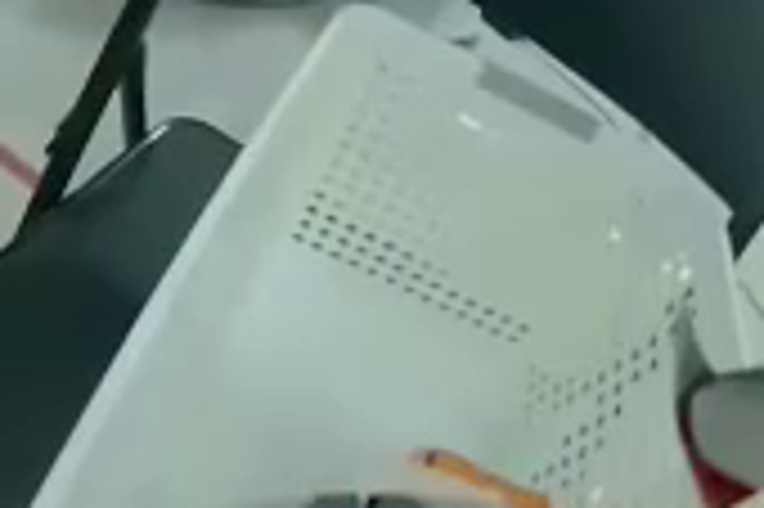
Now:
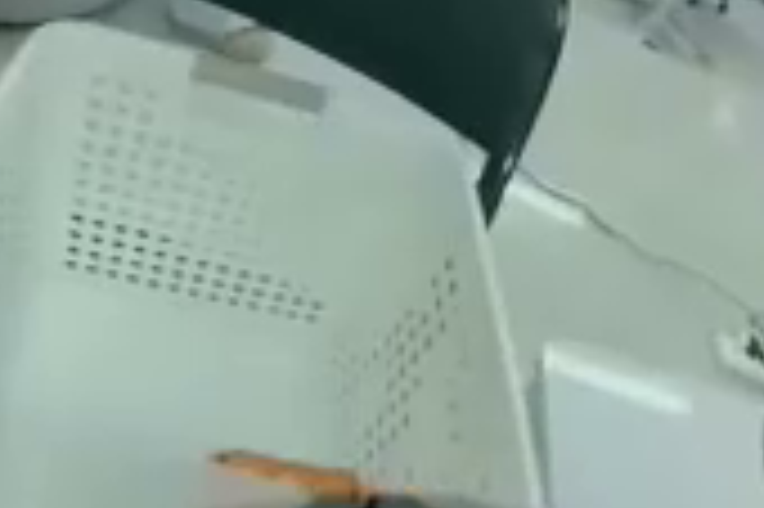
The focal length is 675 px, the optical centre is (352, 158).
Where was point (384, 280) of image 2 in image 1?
[604, 316]
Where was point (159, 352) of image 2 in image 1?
[364, 340]
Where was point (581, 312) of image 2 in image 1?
hidden
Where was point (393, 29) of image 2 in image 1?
[665, 73]
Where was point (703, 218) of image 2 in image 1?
out of view
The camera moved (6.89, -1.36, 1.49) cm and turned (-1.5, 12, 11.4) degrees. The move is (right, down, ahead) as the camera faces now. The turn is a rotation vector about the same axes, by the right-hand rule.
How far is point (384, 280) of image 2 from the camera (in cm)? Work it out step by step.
In image 1: (604, 316)
Lens distortion: too large to triangulate
Estimated depth: about 43.8 cm
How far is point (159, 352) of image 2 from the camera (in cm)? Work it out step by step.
In image 1: (364, 340)
Lens distortion: too large to triangulate
Estimated depth: about 45.2 cm
